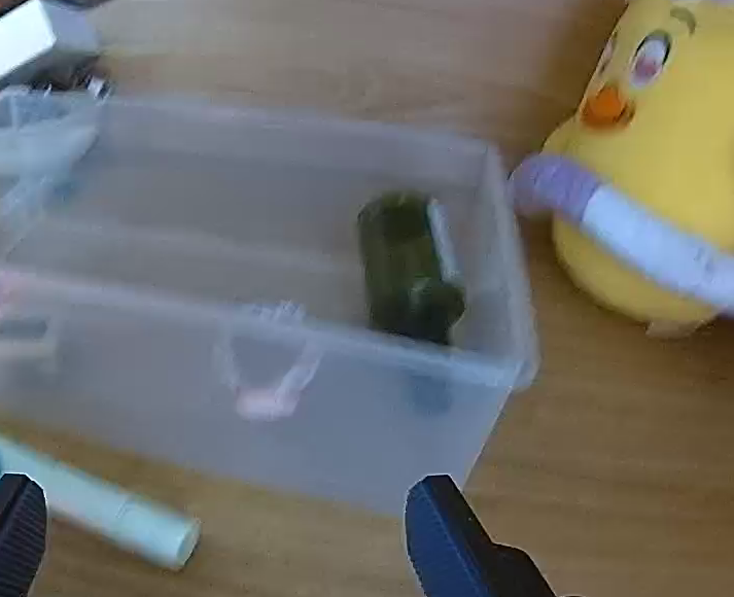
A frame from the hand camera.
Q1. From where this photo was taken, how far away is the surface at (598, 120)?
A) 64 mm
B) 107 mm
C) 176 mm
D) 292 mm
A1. D

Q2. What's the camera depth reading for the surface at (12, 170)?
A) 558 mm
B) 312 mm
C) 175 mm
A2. B

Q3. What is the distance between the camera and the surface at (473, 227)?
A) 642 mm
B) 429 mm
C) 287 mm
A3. C

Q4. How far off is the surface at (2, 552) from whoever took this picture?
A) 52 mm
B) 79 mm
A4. B

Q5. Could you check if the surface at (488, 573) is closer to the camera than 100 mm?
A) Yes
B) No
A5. A

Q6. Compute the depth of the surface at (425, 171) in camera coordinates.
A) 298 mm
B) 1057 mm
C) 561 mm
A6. A

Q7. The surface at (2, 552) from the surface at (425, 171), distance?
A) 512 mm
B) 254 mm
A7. B

